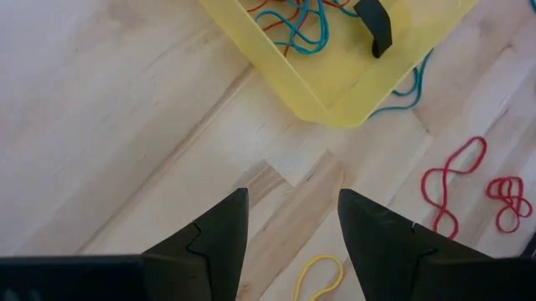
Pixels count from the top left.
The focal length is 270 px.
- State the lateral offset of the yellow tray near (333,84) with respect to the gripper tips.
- 4.8 centimetres right
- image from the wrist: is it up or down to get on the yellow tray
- up
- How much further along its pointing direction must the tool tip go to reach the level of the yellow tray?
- 16.3 centimetres
